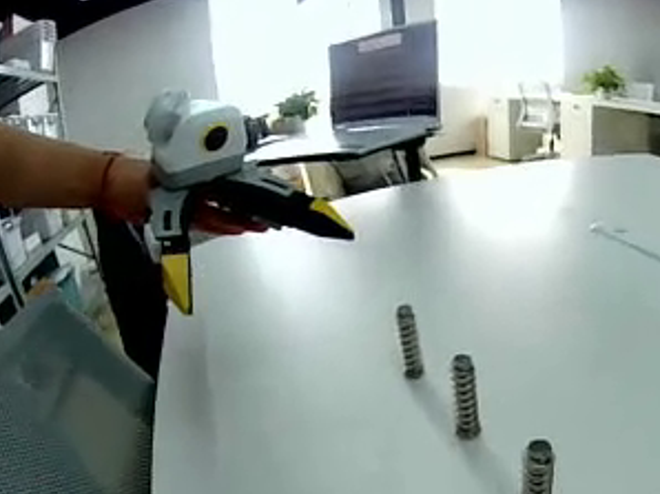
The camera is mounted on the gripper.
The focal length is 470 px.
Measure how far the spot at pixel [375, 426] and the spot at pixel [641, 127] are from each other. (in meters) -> Roughly 4.088 m.
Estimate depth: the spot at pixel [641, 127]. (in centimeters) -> It's roughly 330.7 cm from the lens.
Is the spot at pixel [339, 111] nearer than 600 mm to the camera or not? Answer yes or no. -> no
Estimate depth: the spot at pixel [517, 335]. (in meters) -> Its depth is about 0.372 m.
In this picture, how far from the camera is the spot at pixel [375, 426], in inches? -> 12.1 in, roughly.
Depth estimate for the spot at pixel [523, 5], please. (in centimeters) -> Looks like 424.3 cm.
